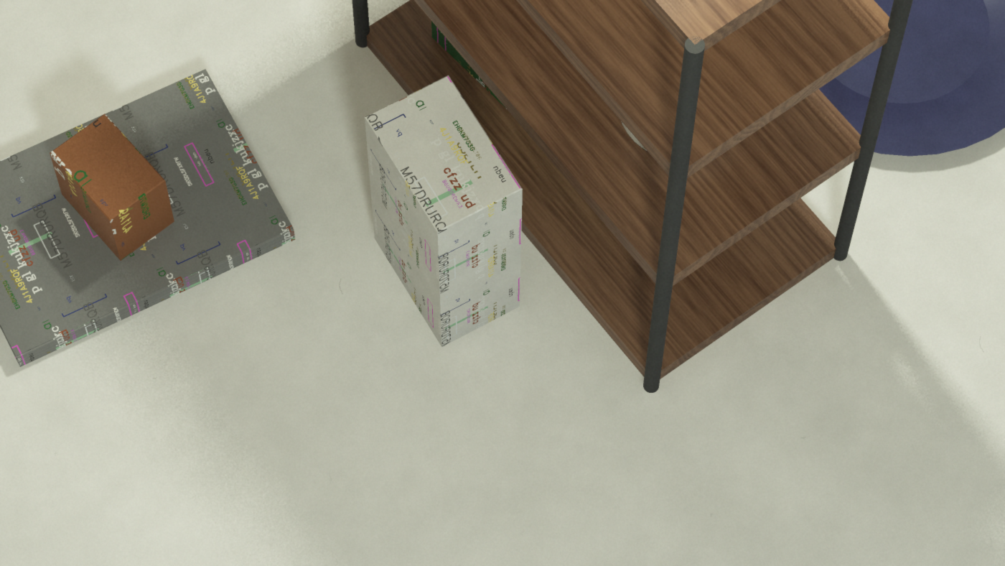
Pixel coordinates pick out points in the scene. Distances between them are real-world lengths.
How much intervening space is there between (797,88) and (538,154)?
14.04 inches

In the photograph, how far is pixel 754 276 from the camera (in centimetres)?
201.3

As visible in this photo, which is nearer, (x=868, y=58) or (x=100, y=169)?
(x=100, y=169)

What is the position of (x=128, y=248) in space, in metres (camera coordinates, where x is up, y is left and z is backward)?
(0.024, 0.260, -2.007)

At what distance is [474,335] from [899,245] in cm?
30.8

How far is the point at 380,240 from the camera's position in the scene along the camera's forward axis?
2023 millimetres

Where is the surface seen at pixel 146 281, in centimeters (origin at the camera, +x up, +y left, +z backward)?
(0.1, 24.7, -200.8)

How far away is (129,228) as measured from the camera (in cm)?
198.6

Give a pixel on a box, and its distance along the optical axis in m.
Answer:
(112,187), 1.967 m

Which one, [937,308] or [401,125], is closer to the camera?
[401,125]

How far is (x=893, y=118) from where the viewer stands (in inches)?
81.62

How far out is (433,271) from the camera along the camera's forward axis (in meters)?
1.910

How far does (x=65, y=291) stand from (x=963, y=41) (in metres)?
0.672

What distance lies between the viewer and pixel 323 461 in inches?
77.53

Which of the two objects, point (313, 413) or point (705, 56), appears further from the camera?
point (313, 413)

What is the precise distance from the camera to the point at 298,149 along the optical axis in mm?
2072

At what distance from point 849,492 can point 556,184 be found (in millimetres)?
301

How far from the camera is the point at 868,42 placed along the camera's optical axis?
1.746m
